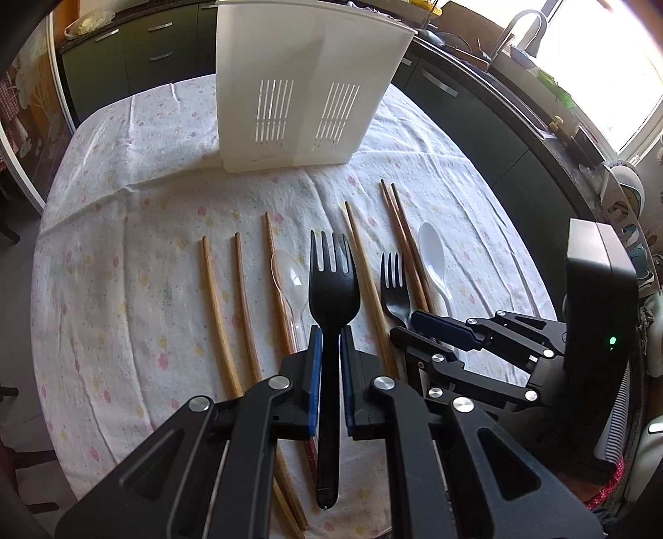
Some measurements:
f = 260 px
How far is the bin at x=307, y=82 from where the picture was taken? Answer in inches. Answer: 5.8in
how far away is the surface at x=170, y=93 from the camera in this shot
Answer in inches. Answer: 10.0in
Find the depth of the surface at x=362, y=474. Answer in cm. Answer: 13.7cm
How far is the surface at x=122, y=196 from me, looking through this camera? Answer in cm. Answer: 17.4cm
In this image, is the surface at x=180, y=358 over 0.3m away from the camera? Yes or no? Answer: No
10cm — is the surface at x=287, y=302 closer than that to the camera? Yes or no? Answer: No
